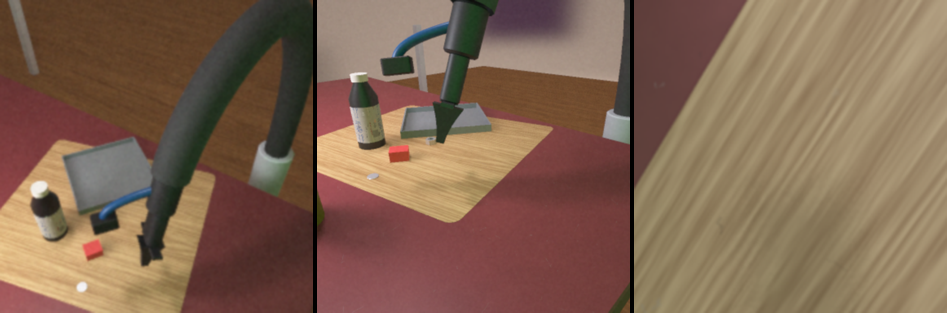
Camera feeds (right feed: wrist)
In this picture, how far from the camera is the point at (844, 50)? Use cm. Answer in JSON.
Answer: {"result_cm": 15.9}
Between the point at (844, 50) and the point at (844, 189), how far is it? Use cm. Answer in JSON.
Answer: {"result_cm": 4.0}
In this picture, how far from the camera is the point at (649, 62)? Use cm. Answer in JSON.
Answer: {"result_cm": 17.7}
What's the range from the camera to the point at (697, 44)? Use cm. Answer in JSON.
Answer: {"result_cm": 17.2}
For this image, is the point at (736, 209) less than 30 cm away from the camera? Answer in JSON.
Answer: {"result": true}
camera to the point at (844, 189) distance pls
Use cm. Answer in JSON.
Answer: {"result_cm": 15.8}
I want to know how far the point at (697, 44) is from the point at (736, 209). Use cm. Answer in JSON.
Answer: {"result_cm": 5.1}
